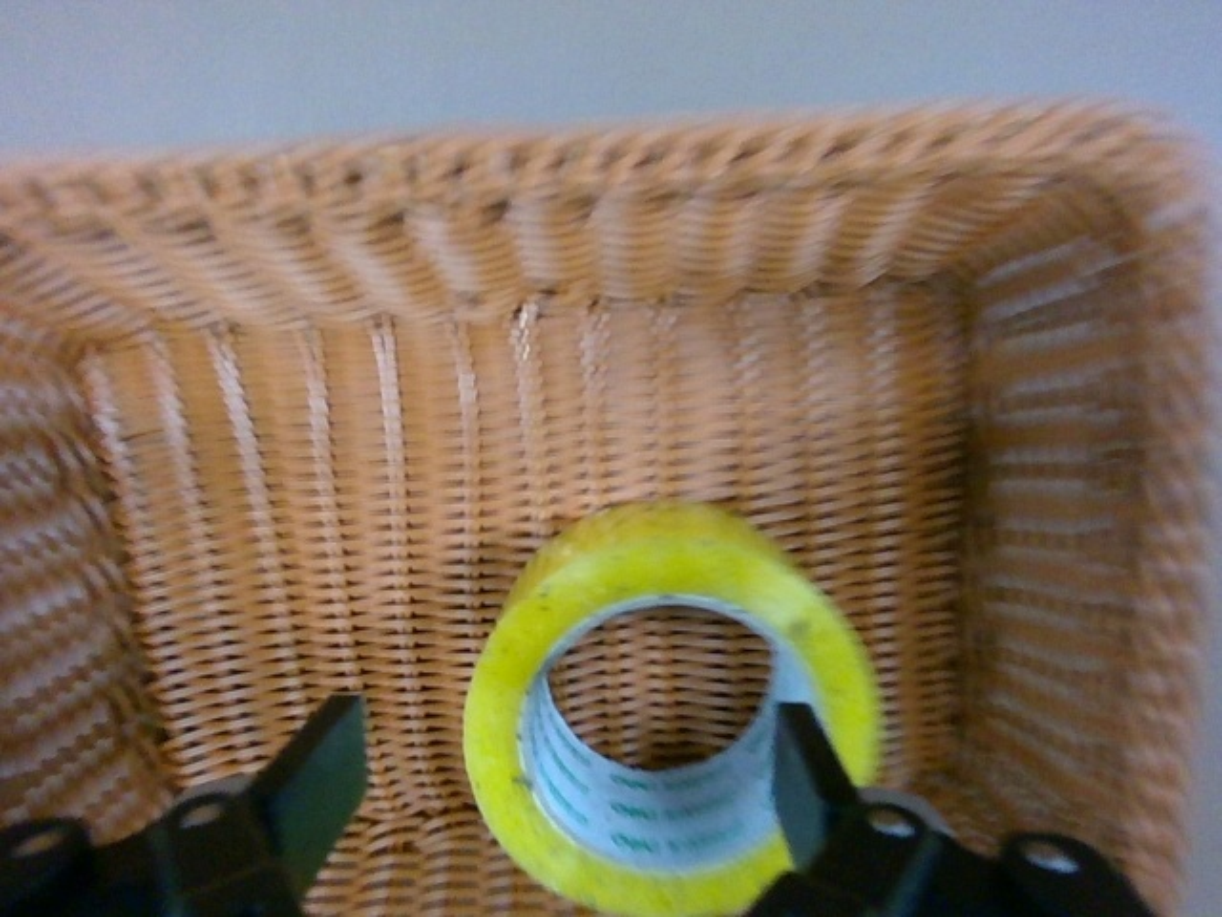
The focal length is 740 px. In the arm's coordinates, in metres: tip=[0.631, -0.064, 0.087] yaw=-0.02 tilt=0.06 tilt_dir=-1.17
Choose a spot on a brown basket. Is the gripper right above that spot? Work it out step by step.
Brown basket: pixel (316, 383)
Where the gripper would land: (579, 614)
Offset right in the picture ≈ -0.082 m
Offset up in the picture ≈ 0.079 m
Picture right, in the arm's axes = (cos(yaw), sin(yaw)) = (cos(-0.02), sin(-0.02)) = (1.000, -0.020)
Picture up, in the arm's axes = (-sin(yaw), cos(yaw)) = (0.020, 1.000)
Move = offset right × picture right + offset up × picture up = -0.082 × (1.000, -0.020) + 0.079 × (0.020, 1.000) = (-0.080, 0.081) m
Target = tip + move = (0.631, -0.064) + (-0.080, 0.081) = (0.551, 0.017) m
Length of the move = √((-0.080)² + 0.081²) = 0.114 m
Lined up (within 0.02 m)? 0.114 ≥ 0.02, so no
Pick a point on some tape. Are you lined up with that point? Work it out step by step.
Tape: pixel (680, 841)
Where the gripper would land: (579, 614)
Offset right in the picture ≈ 0.029 m
Offset up in the picture ≈ -0.059 m
Picture right, in the arm's axes = (cos(yaw), sin(yaw)) = (cos(-0.02), sin(-0.02)) = (1.000, -0.020)
Picture up, in the arm's axes = (-sin(yaw), cos(yaw)) = (0.020, 1.000)
Move = offset right × picture right + offset up × picture up = 0.029 × (1.000, -0.020) + (-0.059) × (0.020, 1.000) = (0.028, -0.060) m
Target = tip + move = (0.631, -0.064) + (0.028, -0.060) = (0.659, -0.124) m
Length of the move = √(0.028² + (-0.060)²) = 0.066 m
Lined up (within 0.02 m)? 0.066 ≥ 0.02, so no
